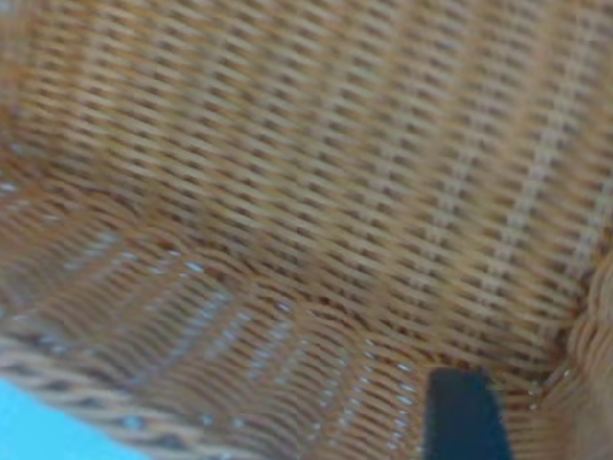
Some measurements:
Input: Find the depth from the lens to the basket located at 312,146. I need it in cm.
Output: I'd say 30.4 cm.
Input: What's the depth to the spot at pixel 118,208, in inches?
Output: Close to 12.7 in.
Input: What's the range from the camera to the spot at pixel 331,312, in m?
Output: Looks like 0.299 m.
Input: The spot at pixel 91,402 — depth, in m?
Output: 0.247 m from the camera.
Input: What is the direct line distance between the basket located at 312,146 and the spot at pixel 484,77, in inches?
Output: My estimate is 2.4 in.
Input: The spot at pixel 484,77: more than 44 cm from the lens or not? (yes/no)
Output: no
